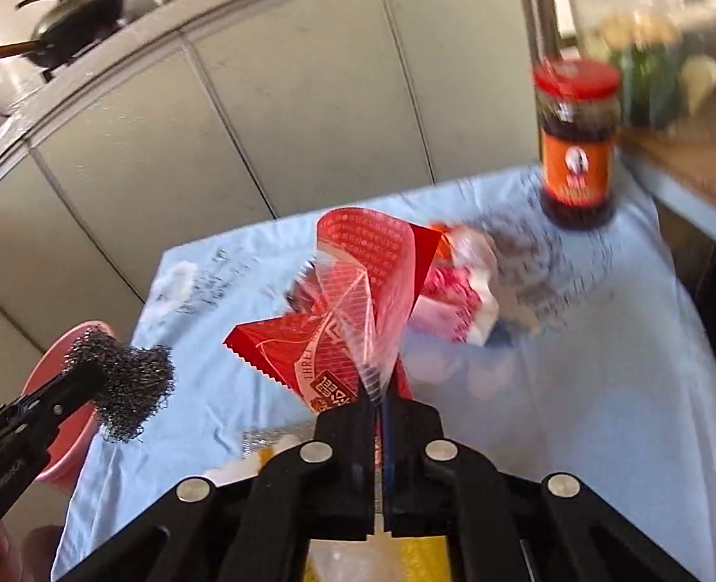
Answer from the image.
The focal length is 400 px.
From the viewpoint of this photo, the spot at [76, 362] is 18 cm away.
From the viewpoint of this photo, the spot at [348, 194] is 91 cm away.
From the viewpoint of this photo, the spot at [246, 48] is 63 cm away.
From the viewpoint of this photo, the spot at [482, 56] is 78 cm away.
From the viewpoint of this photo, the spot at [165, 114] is 65 cm away.
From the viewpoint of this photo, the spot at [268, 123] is 74 cm away.
